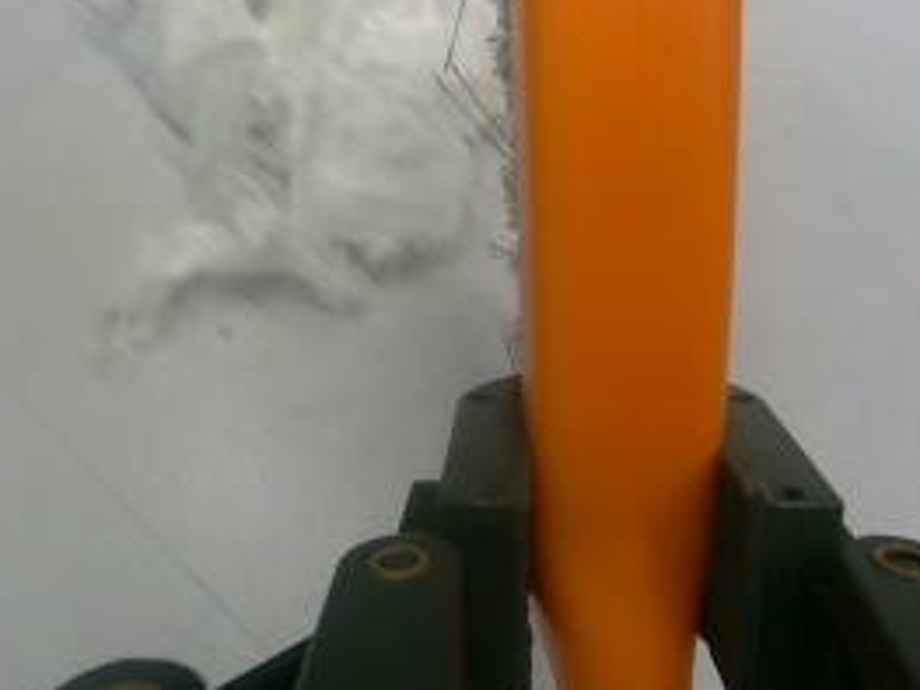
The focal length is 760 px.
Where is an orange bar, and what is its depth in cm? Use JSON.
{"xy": [624, 40], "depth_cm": 7.3}
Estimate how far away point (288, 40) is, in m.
0.226
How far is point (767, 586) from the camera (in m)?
0.076
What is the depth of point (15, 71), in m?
0.223
